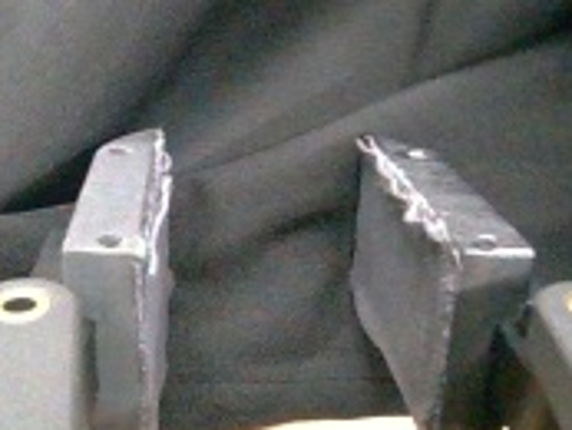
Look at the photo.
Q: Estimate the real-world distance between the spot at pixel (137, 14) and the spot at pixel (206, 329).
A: About 0.054 m.
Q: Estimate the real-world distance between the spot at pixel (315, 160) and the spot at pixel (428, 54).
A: About 0.030 m.
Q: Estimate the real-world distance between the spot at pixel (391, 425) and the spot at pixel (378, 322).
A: About 0.027 m.
